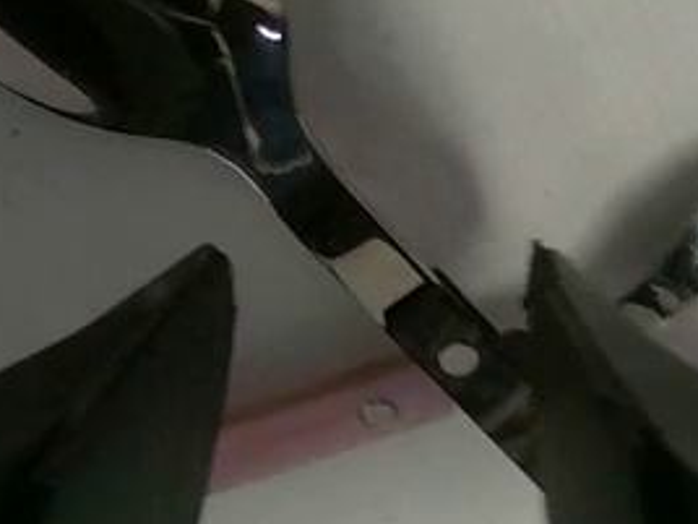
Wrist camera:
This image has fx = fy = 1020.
[request] What's the camera depth reading for pixel x=532, y=342, in inches? Format: JSON
[reply] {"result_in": 5.2}
[request] When you look at this photo, can you tell me which of the two, pixel x=123, y=392 or pixel x=496, y=308, is positioned farther away from the camera that took it? Format: JSON
[reply] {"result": "pixel x=496, y=308"}
[request] Tell me the distance between the camera and pixel x=175, y=121. Use inches. Format: JSON
[reply] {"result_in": 5.6}
